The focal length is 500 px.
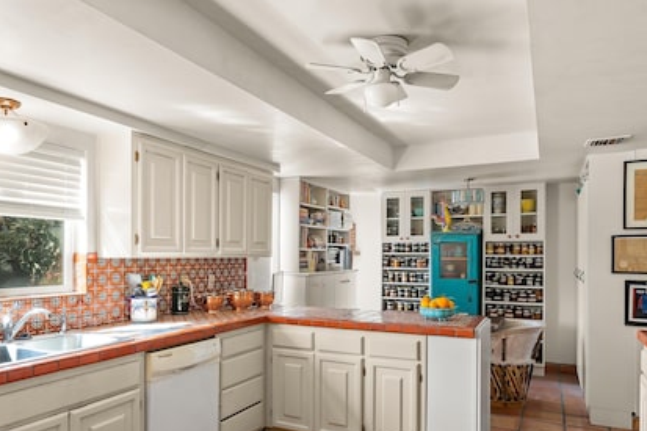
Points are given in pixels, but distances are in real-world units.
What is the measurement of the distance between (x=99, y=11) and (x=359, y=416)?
2.74m

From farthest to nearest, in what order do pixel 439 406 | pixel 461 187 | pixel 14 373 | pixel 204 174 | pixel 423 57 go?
1. pixel 461 187
2. pixel 204 174
3. pixel 439 406
4. pixel 423 57
5. pixel 14 373

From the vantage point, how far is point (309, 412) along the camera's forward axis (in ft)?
11.2

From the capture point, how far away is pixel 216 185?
3784mm

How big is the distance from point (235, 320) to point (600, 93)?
2.43 meters

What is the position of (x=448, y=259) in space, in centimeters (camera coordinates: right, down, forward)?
(150, 54, 618)

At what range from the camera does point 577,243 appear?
5.90 metres

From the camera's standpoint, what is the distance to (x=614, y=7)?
1.71 metres

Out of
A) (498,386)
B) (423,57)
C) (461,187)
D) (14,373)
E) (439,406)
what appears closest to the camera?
(14,373)

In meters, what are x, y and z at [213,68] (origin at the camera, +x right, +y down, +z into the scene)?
(-0.50, -0.66, 2.28)

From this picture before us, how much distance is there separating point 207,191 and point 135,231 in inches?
29.7

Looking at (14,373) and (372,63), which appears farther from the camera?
(372,63)

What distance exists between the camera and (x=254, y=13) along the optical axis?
88.3 inches

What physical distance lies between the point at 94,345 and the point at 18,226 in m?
0.91

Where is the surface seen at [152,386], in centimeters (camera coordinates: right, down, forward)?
(-92, 92, 259)

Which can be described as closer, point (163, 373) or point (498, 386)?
point (163, 373)

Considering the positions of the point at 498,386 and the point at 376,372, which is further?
the point at 498,386

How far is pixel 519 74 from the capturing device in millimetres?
3025

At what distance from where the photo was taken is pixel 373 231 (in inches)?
279

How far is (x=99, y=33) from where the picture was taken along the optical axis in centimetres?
185

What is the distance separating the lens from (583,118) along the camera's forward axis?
3.08 m

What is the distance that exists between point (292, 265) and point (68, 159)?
267cm

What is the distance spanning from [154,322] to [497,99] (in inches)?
108
